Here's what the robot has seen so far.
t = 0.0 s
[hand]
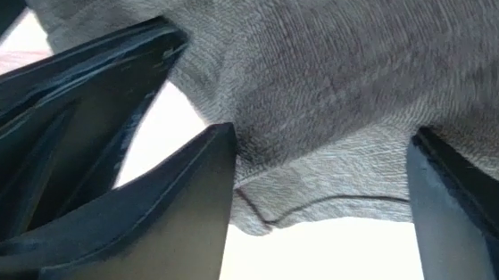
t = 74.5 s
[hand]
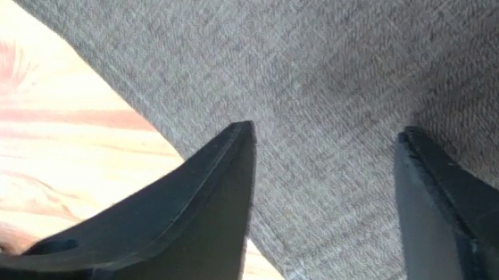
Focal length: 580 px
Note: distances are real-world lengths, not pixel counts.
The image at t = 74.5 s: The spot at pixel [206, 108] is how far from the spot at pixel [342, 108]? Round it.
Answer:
0.05 metres
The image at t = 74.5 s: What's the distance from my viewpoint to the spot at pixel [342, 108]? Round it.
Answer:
0.16 metres
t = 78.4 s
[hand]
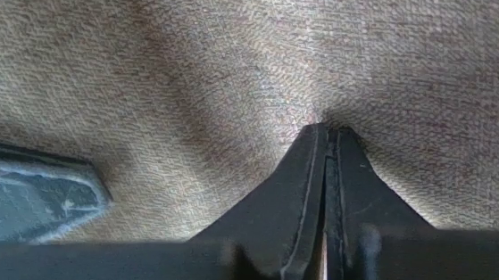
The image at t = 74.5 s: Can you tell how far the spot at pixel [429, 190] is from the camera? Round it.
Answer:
0.10 metres
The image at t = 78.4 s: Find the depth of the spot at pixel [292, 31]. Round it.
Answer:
0.13 metres
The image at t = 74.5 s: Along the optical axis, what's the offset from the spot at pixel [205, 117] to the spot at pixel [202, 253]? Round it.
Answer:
-0.10 metres
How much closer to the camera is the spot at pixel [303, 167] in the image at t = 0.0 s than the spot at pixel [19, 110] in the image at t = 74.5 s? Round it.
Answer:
0.13 metres
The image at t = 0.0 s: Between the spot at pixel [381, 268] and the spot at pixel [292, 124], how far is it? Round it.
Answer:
0.08 metres
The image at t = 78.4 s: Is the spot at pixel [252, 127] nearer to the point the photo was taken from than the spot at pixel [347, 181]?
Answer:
no
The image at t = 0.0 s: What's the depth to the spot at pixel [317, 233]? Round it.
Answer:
0.21 metres
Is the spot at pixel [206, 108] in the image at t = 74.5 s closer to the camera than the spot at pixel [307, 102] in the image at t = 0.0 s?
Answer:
no
